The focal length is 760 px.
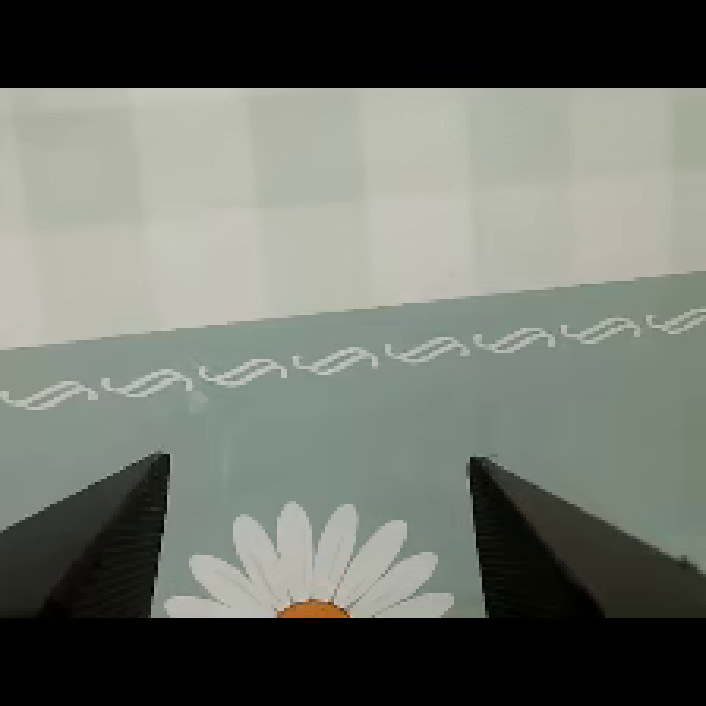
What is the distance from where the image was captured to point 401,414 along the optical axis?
0.979 ft

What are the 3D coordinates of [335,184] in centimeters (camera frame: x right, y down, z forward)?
(0.3, -6.7, 27.9)

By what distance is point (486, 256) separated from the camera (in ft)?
0.957

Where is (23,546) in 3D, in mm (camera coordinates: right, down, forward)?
(-34, 20, 85)

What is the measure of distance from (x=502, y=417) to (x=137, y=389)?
143mm

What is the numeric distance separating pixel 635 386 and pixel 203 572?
7.47 inches

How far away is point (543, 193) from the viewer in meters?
0.290

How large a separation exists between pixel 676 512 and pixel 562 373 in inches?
3.23

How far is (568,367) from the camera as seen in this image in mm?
304

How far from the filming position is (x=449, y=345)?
29.6cm

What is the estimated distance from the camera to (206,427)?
0.289 metres

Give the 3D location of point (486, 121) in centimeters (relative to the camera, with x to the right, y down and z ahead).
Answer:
(5.9, -9.1, 28.2)

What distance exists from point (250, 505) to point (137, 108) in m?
0.153

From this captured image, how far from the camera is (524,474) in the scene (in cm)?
31.0

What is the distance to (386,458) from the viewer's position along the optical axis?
301 mm

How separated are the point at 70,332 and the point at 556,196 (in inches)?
7.47

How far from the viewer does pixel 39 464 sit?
28.4 centimetres

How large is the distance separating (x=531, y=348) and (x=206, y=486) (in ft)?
0.455
